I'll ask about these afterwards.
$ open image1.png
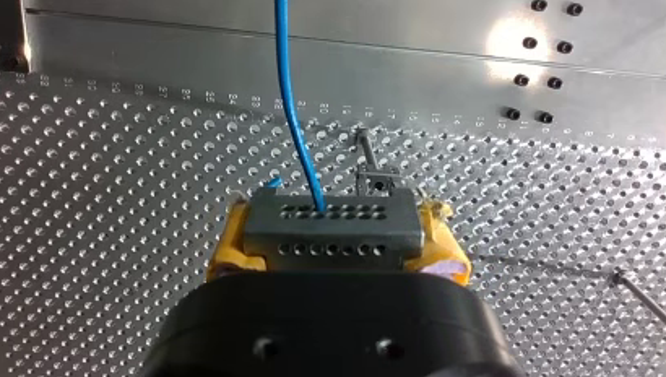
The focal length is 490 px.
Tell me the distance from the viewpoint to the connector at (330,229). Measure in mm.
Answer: 119
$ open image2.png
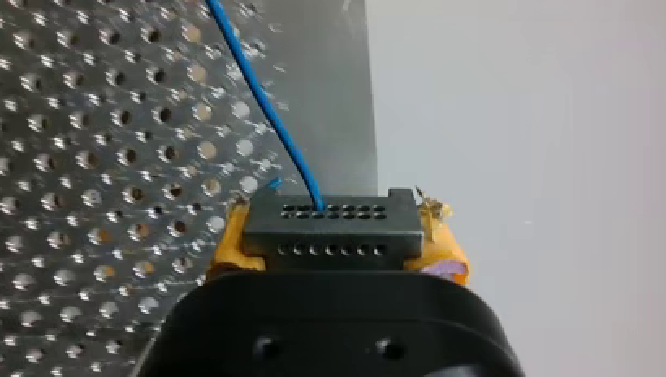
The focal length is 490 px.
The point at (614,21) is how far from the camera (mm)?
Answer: 288
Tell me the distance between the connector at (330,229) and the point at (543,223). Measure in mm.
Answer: 222
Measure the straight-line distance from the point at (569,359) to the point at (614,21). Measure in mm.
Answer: 209
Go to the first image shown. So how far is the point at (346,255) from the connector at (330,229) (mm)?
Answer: 8
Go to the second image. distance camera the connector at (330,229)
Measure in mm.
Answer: 115
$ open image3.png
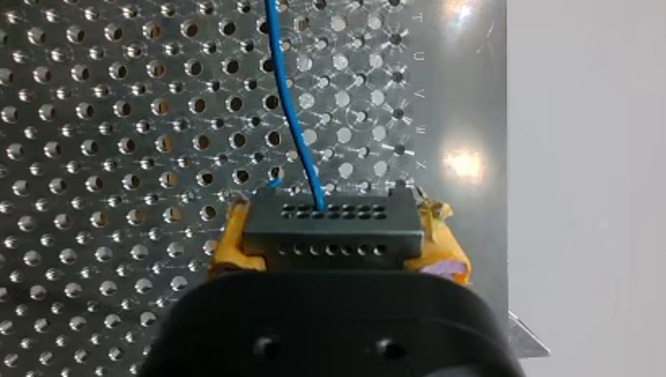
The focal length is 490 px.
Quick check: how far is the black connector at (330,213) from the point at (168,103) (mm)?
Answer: 177
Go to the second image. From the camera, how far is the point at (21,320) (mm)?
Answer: 256
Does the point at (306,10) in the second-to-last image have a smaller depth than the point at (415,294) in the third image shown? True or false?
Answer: False.
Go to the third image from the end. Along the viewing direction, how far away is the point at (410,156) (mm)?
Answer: 446
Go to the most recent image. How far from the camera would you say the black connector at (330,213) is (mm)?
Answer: 122
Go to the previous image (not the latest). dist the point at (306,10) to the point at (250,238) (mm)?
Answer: 177
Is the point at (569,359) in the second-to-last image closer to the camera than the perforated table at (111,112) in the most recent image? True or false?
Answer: False.
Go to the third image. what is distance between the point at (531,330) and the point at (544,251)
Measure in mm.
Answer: 52
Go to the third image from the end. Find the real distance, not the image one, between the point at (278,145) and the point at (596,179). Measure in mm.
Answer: 298
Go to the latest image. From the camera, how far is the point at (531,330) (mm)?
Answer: 303
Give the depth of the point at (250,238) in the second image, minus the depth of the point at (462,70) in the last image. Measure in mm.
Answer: -154
